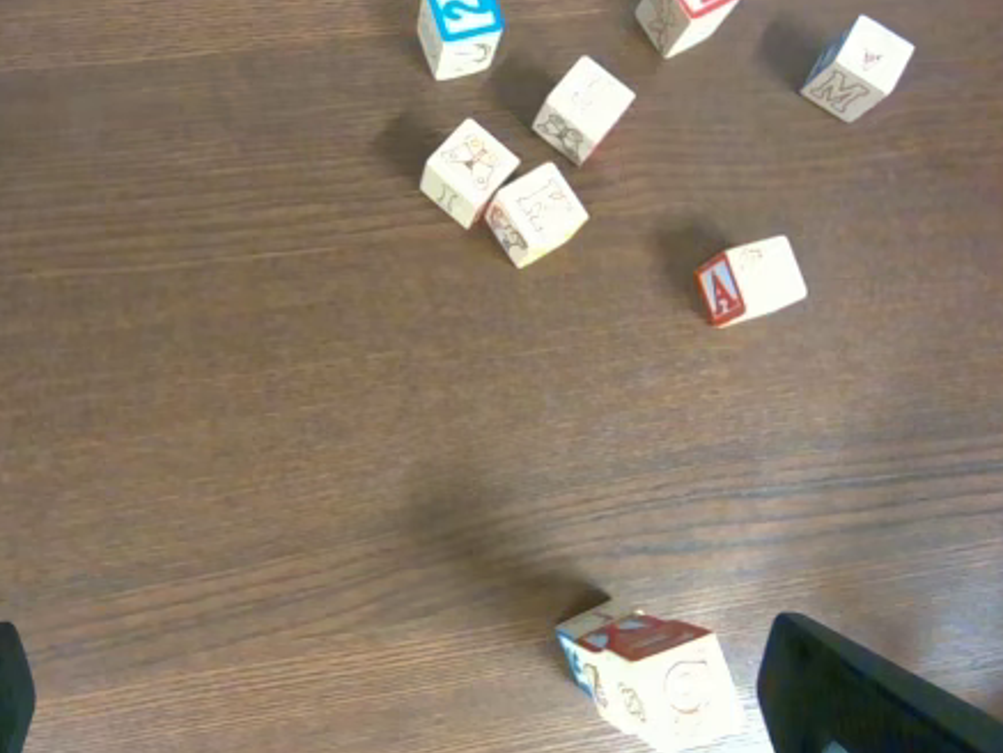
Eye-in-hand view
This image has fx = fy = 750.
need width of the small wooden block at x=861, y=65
1.4 inches.

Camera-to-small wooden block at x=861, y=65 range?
13.9 inches.

